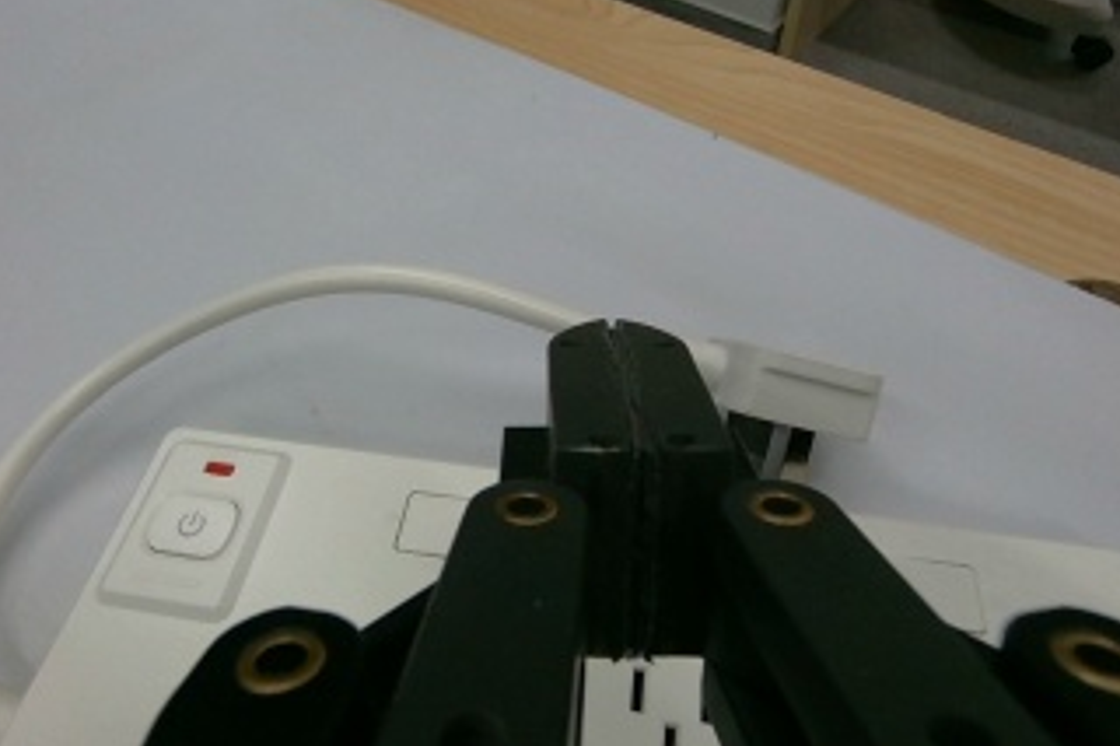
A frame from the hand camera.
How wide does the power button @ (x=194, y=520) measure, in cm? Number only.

1.2

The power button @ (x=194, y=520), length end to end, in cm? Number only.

1.7

